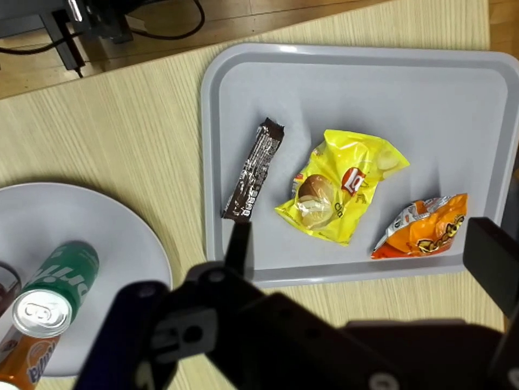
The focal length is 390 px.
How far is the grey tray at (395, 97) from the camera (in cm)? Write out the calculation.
Physical span ~ 30.3 cm
Edges: (357, 280), (365, 48)
Apparent span = sqrt((365 - 357)**2 + (280 - 48)**2) = 232 px
Distance = focal length * physical span / apparent span = 390 * 30.3 / 232 = 50.9 cm
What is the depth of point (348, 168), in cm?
45.0
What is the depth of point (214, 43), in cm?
113.7
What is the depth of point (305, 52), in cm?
44.0
